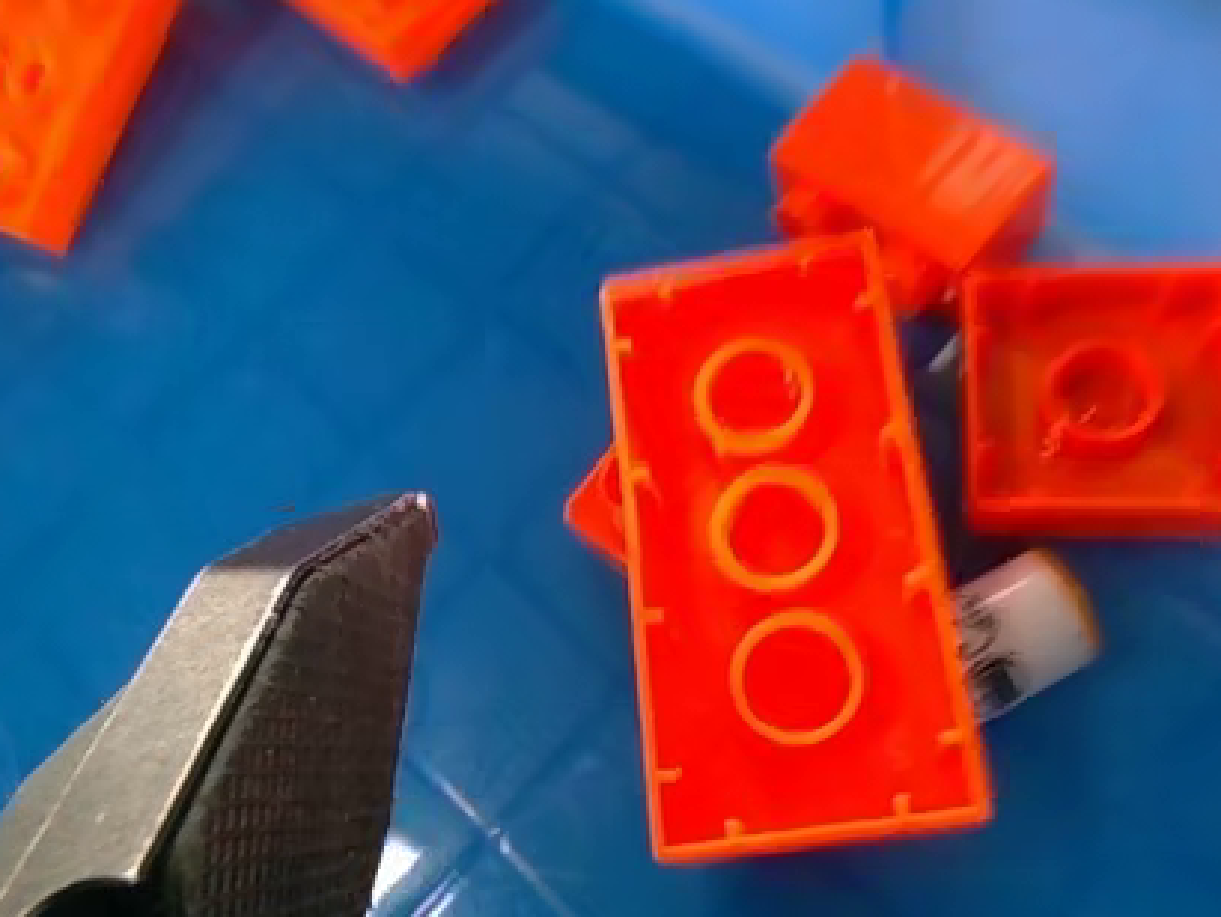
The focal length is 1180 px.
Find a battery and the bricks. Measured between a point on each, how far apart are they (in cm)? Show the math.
Battery: pixel (1022, 629), depth ≈ 13.3 cm
Bricks: pixel (784, 537), depth ≈ 12.9 cm
Difference in the image plane ≈ 2.9 cm
Depth difference = 13.3 - 12.9 = 0.4 cm
Total distance = √(difference in the image plane² + depth difference²) = √(2.9² + 0.4²) = 2.9 cm
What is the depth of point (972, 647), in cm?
13.2
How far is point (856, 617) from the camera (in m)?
0.123
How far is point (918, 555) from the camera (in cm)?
12.3
